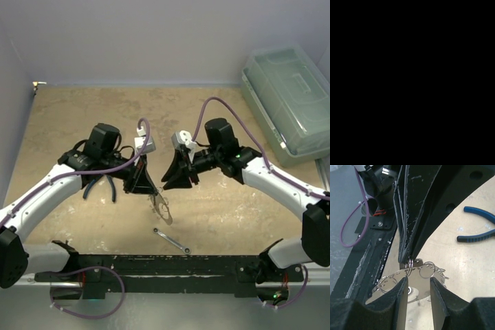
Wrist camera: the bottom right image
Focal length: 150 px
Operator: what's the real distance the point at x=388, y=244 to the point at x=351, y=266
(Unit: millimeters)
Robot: Just about 114 mm.
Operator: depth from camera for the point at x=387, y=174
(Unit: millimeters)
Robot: Looks like 380 mm.
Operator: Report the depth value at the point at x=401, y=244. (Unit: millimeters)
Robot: 150 mm.
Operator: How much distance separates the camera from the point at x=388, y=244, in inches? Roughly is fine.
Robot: Roughly 16 in.
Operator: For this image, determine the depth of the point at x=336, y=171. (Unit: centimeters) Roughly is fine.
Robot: Roughly 69 cm.
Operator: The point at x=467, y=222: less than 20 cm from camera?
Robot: No
